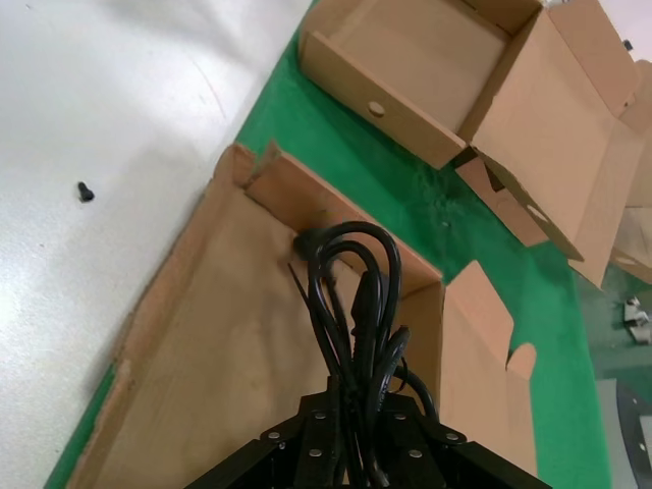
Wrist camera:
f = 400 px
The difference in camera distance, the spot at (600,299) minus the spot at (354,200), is 2.66 m.
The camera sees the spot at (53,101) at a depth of 0.25 m.
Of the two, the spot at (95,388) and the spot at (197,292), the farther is the spot at (197,292).
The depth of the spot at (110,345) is 0.22 m.
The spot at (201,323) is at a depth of 0.25 m.
